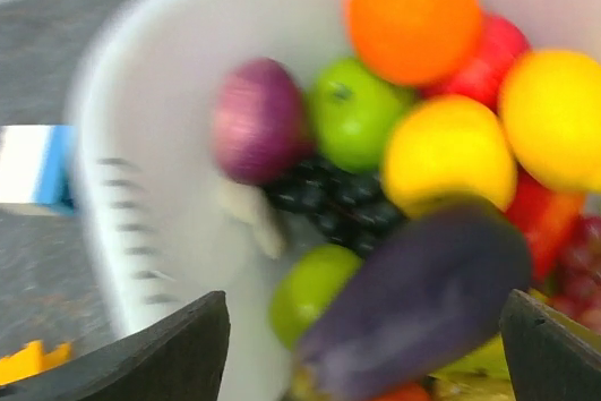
The dark purple eggplant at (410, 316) would vanish from the frame earliest under a pan in which direction, left or right? -> Left.
If a rail moved the gripper sideways until it reached the purple onion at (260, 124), would it carry the gripper left or right in the camera image? -> Left.
Which side of the frame, right or left, would you cut away to lose the green apple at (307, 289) while keeping the dark purple eggplant? -> Left.
Judged from the camera's view, is the sentence 'the purple onion is not on the gripper's left' true or false? -> False.
